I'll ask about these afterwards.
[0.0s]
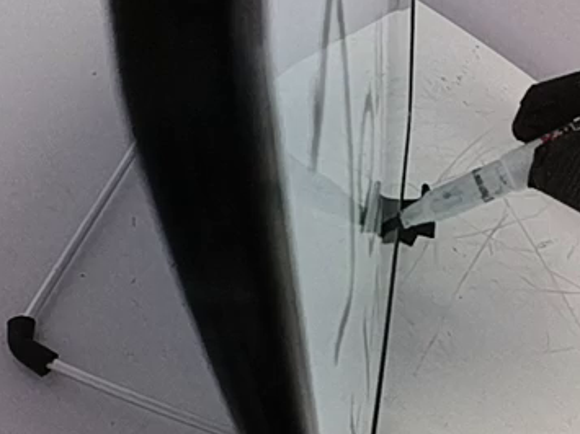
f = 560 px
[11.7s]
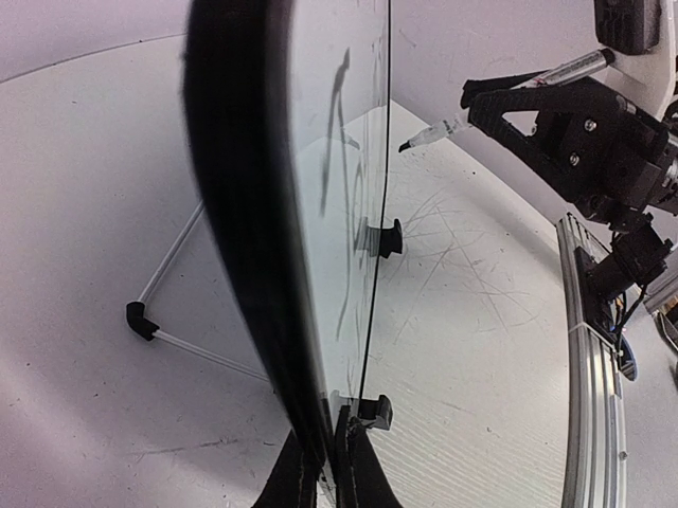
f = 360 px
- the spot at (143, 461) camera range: 14.6 centimeters
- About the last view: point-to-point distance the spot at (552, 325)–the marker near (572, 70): 33.2 centimeters
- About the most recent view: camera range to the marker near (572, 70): 14.9 centimeters
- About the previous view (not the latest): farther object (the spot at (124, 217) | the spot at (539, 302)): the spot at (539, 302)
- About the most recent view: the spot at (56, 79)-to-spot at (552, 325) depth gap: 8.3 centimeters
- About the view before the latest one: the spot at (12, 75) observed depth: 29.6 centimeters
